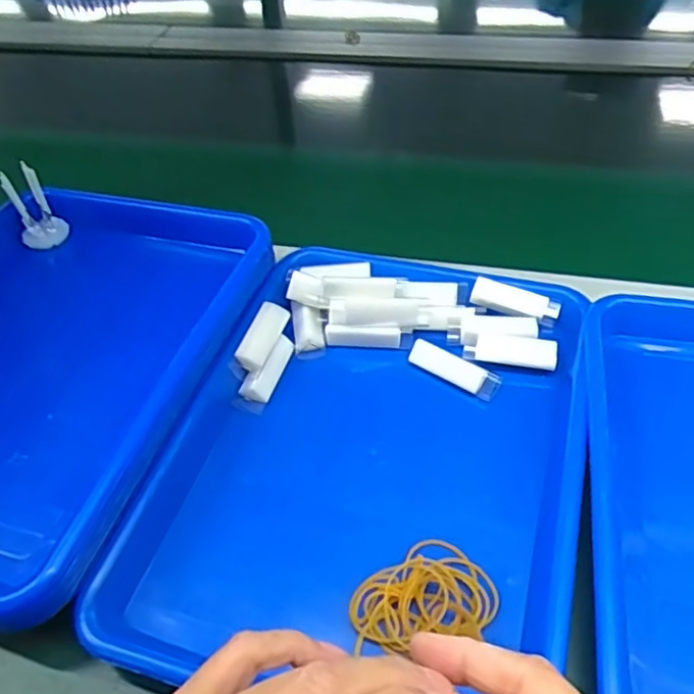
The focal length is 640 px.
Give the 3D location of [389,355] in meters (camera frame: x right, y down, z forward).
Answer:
(0.031, 0.006, 0.474)

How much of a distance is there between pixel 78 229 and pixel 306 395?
267mm

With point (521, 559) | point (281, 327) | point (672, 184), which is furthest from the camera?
point (672, 184)

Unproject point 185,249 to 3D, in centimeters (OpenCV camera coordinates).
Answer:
(-14.1, -8.5, 56.1)

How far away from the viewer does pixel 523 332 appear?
46.4 cm

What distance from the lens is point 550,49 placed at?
1.536 metres

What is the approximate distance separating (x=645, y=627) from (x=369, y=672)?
208mm

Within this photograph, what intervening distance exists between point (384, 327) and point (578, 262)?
2175 mm

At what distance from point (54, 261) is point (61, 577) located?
0.309 m

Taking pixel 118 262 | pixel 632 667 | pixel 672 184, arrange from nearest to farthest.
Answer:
1. pixel 632 667
2. pixel 118 262
3. pixel 672 184

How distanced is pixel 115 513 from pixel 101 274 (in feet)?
0.824

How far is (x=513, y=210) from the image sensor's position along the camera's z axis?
2366mm

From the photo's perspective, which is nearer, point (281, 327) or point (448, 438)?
point (448, 438)

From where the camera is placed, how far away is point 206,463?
16.38 inches

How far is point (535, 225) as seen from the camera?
238.0cm

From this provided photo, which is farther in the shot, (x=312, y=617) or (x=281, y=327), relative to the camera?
(x=281, y=327)

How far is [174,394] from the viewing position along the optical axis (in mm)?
410

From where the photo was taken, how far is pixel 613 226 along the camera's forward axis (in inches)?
93.04

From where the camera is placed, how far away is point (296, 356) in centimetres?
47.4

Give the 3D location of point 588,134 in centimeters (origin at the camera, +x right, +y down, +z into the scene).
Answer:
(80.8, -71.2, 215.6)

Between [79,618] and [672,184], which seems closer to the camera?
[79,618]

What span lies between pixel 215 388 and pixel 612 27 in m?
1.451

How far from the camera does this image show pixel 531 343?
1.495 feet
